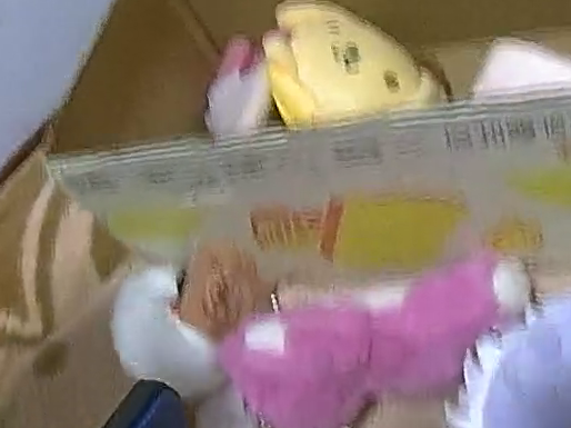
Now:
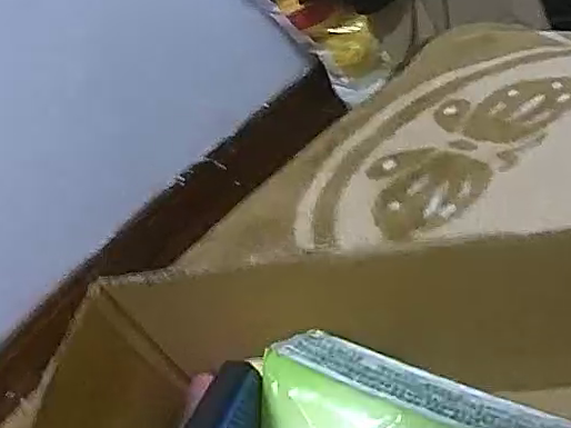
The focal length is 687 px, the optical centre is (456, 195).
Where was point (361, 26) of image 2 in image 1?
out of view
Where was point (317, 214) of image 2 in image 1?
out of view
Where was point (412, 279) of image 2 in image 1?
out of view
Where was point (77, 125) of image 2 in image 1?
out of view
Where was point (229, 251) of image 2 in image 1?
out of view
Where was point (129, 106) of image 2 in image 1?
out of view
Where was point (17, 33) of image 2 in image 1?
out of view
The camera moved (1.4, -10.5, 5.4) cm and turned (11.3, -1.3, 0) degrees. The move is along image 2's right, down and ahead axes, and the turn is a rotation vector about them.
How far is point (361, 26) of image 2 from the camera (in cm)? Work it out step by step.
Same point in image 1: out of view, so can't triangulate
Depth: about 117.8 cm
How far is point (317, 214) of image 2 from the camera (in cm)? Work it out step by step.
Same point in image 1: out of view, so can't triangulate
Depth: about 48.9 cm
